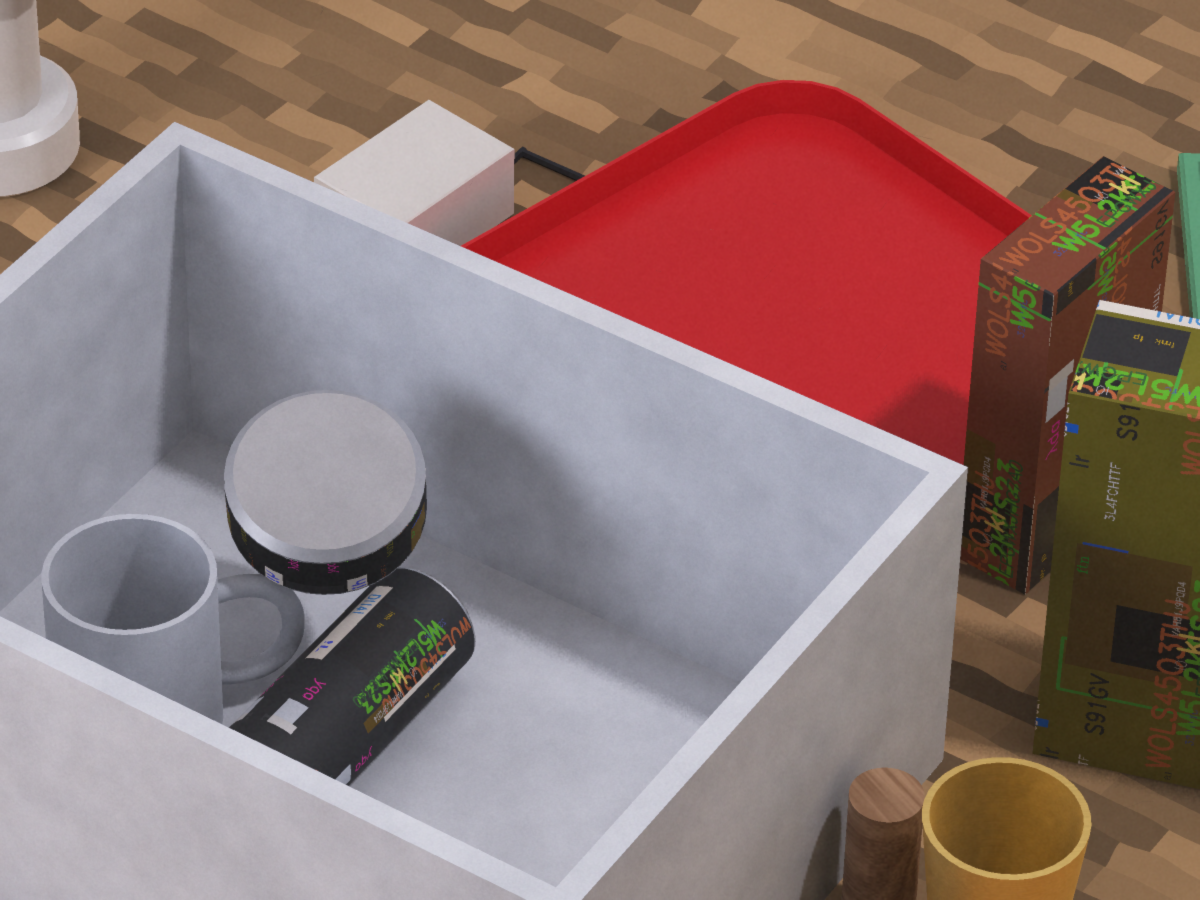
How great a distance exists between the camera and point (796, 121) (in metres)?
2.632

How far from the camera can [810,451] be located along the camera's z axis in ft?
7.324

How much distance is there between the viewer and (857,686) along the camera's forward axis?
218.9 cm

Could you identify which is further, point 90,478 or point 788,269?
point 788,269

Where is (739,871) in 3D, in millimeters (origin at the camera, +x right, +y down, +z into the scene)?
(56, 168, 2154)

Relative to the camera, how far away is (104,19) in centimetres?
268.8

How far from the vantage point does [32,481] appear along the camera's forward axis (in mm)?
2350

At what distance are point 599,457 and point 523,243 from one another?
0.888 ft

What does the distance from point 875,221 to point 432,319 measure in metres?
0.332

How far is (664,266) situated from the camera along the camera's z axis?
100.38 inches

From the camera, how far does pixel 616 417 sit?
228.9cm

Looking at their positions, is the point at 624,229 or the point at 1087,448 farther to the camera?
the point at 624,229

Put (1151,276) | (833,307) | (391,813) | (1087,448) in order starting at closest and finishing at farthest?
(391,813)
(1087,448)
(1151,276)
(833,307)

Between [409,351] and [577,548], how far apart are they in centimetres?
11.3

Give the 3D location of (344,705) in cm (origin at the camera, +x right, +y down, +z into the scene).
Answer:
(-10.7, 10.7, 226.2)

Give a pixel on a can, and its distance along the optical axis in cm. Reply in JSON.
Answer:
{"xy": [325, 492], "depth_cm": 226.7}

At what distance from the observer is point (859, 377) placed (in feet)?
8.181

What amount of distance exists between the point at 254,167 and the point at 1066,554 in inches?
15.48

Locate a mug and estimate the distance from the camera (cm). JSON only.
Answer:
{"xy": [157, 608], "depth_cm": 232.4}
